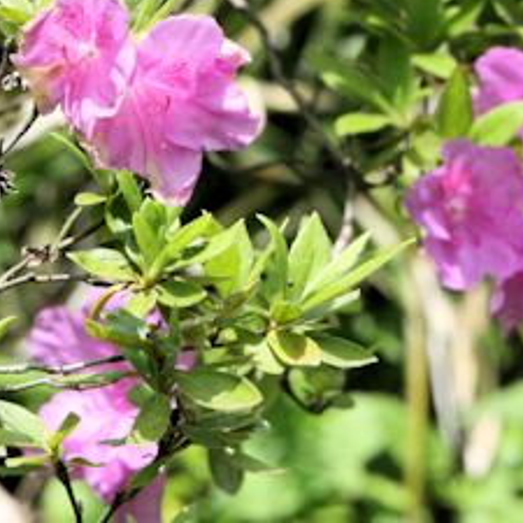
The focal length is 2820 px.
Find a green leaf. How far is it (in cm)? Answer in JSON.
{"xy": [354, 275], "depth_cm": 82.8}
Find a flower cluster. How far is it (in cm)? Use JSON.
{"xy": [498, 182], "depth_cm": 94.8}
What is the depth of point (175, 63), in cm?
81.5
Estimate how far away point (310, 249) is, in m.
0.848
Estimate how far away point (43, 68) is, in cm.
79.9
